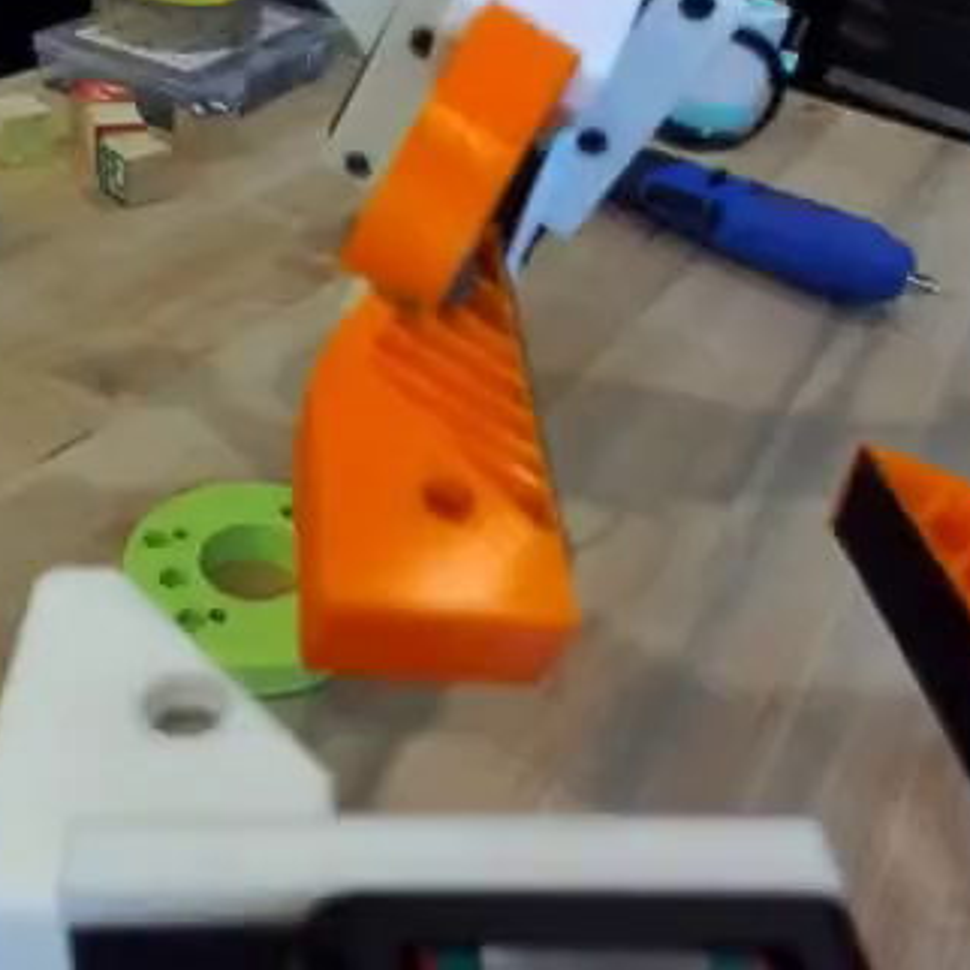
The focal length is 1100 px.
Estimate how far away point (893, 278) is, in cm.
59.2
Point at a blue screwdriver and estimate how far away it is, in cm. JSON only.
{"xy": [793, 236], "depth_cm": 60.5}
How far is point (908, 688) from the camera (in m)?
0.387
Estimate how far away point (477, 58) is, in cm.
17.6
